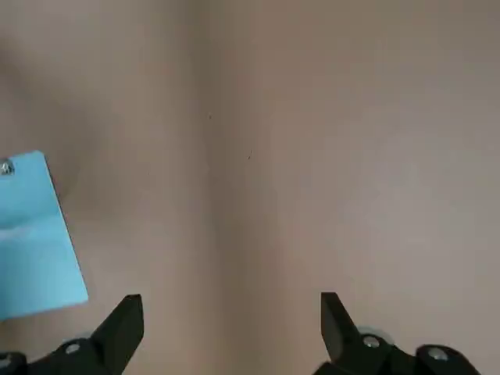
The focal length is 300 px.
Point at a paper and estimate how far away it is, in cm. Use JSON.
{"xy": [41, 275], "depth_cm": 59.2}
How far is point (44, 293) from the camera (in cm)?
59.6
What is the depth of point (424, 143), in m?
0.545
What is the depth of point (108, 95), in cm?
54.7
